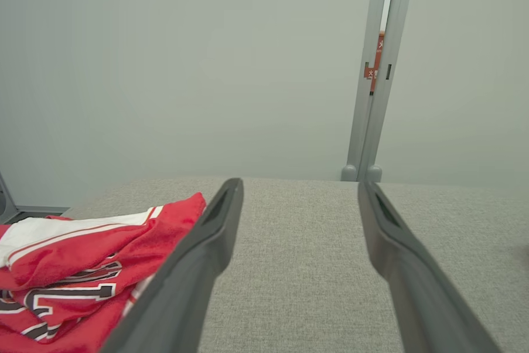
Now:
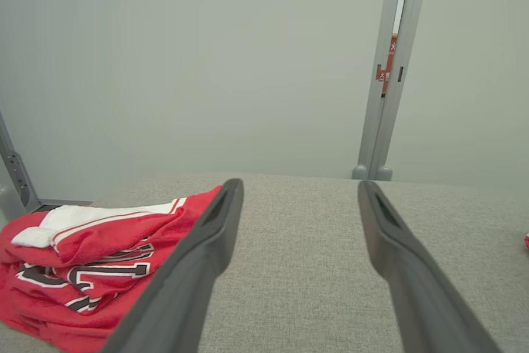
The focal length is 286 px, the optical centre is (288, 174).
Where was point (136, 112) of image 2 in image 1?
[115, 114]
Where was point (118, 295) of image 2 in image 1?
[81, 320]
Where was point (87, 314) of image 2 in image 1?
[46, 342]
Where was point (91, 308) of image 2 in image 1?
[50, 336]
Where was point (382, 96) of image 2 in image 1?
[370, 94]
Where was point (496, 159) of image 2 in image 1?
[485, 156]
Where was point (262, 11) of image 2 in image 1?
[245, 7]
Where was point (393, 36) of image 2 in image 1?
[381, 34]
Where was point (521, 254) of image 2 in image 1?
[515, 259]
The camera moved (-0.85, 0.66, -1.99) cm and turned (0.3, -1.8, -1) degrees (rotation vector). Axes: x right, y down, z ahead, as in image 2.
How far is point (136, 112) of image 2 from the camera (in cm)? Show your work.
Same point in image 1: (115, 114)
Lens distortion: small
With the camera's turn undone = (115, 114) rotated by (-0.3, 1.8, 1) degrees = (128, 114)
Disparity in x = 128 − 136 = -8 px, too small to triangulate
Estimated depth ≈ 71.4 cm
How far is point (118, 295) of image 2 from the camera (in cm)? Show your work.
Same point in image 1: (81, 320)
Lens distortion: too large to triangulate
Estimated depth ≈ 22.1 cm
